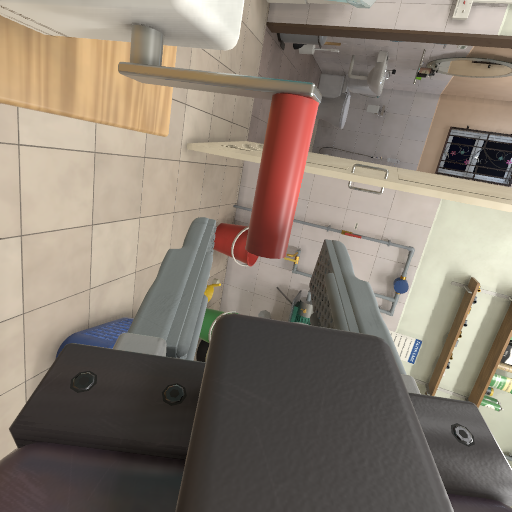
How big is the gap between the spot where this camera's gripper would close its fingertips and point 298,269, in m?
2.582

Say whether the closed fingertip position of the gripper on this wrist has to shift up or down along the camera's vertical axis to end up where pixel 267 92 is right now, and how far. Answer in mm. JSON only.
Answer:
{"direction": "up", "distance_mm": 72}

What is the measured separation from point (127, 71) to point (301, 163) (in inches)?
4.01

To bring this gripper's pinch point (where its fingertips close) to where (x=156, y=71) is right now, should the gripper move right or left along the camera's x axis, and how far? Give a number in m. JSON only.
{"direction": "left", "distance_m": 0.054}

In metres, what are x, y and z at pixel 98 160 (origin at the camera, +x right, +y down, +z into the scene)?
(-0.643, -0.390, 1.326)

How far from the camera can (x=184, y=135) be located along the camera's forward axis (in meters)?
1.825

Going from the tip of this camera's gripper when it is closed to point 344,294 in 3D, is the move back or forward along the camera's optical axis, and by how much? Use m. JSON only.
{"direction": "back", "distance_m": 0.039}

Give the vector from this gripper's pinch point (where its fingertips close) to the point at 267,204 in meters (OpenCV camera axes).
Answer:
(0.001, -0.023, -0.005)

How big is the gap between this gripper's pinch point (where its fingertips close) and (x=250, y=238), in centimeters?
1.2

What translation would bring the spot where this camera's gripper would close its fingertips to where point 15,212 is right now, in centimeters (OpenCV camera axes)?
(-79.8, -14.2, 91.4)

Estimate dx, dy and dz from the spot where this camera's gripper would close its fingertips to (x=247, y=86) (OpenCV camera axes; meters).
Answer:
(-0.008, -0.075, -0.012)

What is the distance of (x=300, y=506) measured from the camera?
3.4 cm

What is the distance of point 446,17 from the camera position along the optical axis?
2.026 meters

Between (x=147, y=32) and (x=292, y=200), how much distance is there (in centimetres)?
11.1

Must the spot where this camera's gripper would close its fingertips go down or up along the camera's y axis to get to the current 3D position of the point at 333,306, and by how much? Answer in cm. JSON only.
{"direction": "down", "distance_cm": 1.9}

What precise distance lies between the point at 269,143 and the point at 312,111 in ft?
0.076

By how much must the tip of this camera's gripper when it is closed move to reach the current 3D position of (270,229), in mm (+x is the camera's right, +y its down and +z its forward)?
(2, -12, -2)

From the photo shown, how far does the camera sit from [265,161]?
0.496 ft

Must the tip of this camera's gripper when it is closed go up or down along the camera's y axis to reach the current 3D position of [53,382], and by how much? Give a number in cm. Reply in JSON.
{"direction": "down", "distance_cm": 2.6}

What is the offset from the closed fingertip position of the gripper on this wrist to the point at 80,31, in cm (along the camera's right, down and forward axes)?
(-11.0, -13.3, 3.6)
